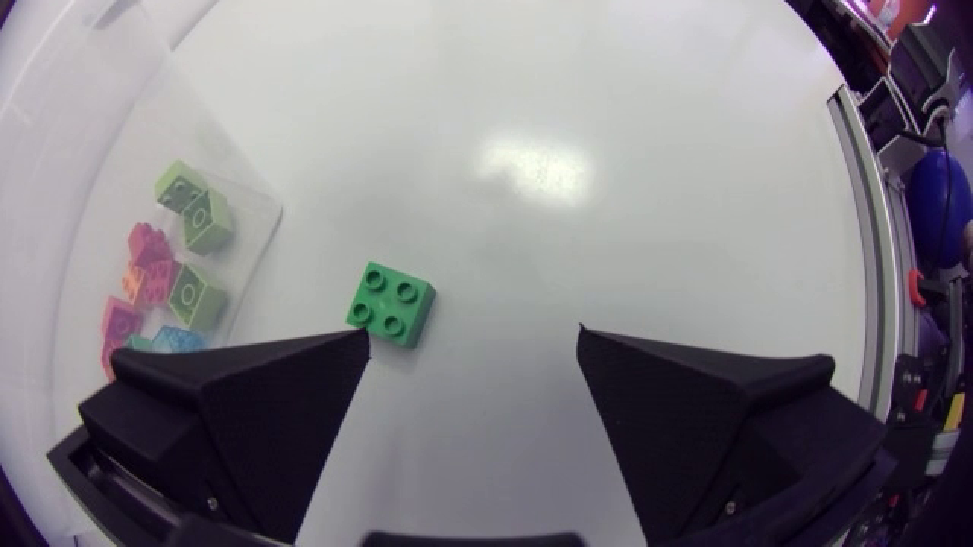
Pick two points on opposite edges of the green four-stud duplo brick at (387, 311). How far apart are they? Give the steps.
Actual span ≈ 3.0 cm
Opposite edges: (378, 336), (403, 274)
Apparent span = √((403 − 378)² + (336 − 274)²) = 67 px
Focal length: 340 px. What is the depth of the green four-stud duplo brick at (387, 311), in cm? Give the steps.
Depth = focal length × actual span / apparent span = 340 × 3.0 / 67 = 15.2 cm
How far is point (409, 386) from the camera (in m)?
0.156
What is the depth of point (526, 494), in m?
0.135
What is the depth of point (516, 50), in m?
0.220
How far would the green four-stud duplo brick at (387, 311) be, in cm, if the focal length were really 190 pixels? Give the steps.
Depth = focal length × actual span / apparent span = 190 × 3.0 / 67 = 8.5 cm
